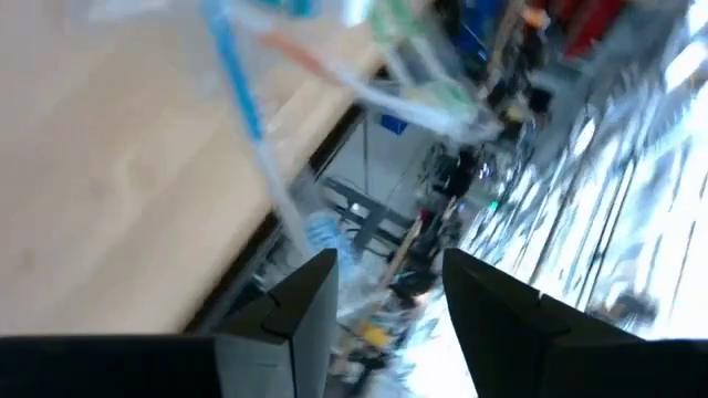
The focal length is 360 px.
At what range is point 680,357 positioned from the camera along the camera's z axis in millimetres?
37

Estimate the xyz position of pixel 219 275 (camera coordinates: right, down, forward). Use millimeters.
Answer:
(-149, 84, 391)

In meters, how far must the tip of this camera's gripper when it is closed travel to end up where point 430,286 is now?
2.879

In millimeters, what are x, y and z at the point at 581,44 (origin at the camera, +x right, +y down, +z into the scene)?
(2569, -1766, 4015)

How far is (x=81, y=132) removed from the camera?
19.1 centimetres

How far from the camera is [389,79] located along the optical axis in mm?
522

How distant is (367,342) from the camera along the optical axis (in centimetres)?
244.8

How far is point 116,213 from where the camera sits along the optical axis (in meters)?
0.238

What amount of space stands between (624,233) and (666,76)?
1862 millimetres

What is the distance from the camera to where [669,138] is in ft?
12.188

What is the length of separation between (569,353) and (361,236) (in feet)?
8.783

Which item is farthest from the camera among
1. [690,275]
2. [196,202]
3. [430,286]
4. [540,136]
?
[540,136]

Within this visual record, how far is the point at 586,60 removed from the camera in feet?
14.502

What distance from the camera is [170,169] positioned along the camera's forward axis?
260 mm

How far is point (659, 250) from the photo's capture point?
3409 millimetres

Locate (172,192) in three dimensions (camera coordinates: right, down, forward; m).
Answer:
(-0.141, -0.005, 0.272)

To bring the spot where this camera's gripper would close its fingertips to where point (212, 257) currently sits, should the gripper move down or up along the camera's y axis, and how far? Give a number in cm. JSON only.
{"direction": "down", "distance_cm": 4.0}

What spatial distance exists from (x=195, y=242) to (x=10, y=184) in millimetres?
162

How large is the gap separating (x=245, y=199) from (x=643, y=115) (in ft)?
16.535

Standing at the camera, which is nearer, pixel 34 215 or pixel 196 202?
pixel 34 215

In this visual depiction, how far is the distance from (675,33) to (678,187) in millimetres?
1861

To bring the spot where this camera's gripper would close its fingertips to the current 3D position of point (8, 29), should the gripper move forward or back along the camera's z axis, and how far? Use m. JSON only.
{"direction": "forward", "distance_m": 0.038}

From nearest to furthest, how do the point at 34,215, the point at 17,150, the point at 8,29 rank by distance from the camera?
the point at 8,29 → the point at 17,150 → the point at 34,215

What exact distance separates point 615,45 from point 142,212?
5543 mm

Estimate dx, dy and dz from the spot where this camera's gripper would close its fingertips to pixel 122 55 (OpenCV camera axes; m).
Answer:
(-0.137, -0.097, 0.082)

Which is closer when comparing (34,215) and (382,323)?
(34,215)

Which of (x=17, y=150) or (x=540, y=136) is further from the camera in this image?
(x=540, y=136)
